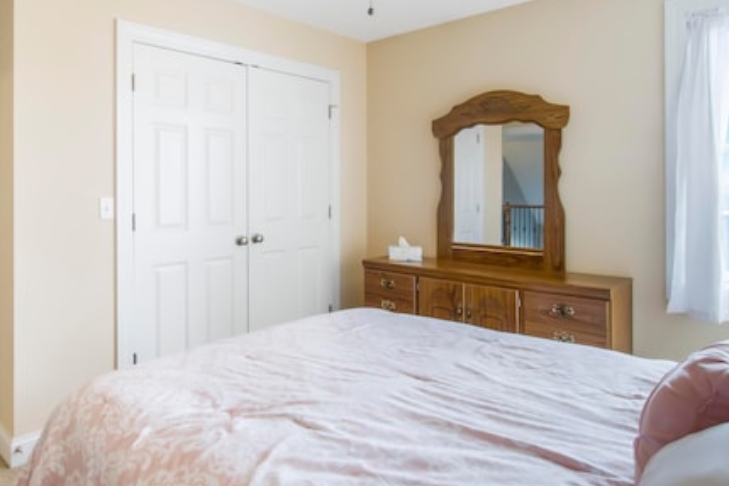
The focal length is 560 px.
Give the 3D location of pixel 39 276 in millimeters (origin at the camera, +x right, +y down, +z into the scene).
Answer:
(-1602, 168, 2674)

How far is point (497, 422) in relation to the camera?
1330 mm

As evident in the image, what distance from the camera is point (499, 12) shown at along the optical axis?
378 centimetres

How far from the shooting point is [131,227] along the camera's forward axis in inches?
120

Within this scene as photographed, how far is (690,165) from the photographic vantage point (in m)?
3.01

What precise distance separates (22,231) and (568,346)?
8.14 feet

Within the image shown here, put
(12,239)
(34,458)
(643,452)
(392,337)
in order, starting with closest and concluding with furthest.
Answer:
(643,452), (34,458), (392,337), (12,239)

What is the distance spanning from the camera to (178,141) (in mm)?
3279

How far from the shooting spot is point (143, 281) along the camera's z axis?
3108 mm

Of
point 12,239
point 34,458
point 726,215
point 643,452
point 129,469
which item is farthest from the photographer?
point 726,215

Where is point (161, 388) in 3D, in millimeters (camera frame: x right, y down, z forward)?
(-564, 406, 1513)

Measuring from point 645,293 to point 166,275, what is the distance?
276cm

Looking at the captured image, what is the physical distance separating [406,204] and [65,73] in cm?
247

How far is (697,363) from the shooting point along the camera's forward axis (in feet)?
3.27

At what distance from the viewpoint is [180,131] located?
3289 mm

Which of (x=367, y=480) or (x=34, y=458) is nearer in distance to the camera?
(x=367, y=480)

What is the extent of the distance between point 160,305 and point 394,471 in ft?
8.06

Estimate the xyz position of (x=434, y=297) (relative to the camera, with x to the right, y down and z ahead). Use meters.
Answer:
(0.44, 0.35, 3.56)

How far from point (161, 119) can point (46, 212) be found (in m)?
0.85

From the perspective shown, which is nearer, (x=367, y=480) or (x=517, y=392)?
(x=367, y=480)

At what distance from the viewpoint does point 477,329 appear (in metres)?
2.30

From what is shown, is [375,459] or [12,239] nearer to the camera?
[375,459]

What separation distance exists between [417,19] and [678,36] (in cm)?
163
